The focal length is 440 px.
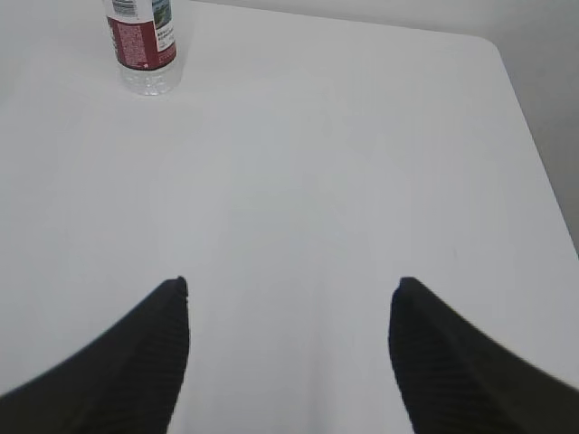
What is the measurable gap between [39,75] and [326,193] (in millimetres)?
341

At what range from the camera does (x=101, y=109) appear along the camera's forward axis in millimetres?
468

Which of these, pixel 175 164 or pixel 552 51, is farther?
pixel 552 51

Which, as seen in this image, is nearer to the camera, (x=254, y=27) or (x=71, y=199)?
(x=71, y=199)

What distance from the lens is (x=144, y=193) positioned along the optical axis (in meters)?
0.403

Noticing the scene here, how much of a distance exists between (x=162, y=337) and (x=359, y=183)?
0.356 m

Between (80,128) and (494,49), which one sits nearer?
(80,128)

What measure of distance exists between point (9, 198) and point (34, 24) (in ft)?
0.891

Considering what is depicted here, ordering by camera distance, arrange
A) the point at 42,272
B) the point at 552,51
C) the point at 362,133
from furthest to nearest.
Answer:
the point at 552,51 > the point at 362,133 > the point at 42,272

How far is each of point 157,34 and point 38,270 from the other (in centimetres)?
24.6

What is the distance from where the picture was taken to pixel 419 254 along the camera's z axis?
0.391 meters

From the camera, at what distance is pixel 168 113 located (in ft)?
1.556

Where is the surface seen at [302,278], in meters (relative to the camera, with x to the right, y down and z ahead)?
(0.009, 0.063, 0.365)

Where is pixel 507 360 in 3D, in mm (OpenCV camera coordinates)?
(38, 28, 79)

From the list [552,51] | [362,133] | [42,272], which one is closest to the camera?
[42,272]

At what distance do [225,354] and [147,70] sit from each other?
303 millimetres

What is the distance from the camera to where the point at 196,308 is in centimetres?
34.0

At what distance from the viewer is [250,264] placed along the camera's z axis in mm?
368

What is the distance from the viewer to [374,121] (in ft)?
1.625

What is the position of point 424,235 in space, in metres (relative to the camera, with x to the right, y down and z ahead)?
(0.121, 0.031, 0.404)

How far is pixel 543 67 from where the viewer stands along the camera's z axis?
0.685 metres

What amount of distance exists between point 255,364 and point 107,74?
36.6 centimetres

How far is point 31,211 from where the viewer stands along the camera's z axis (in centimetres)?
38.1
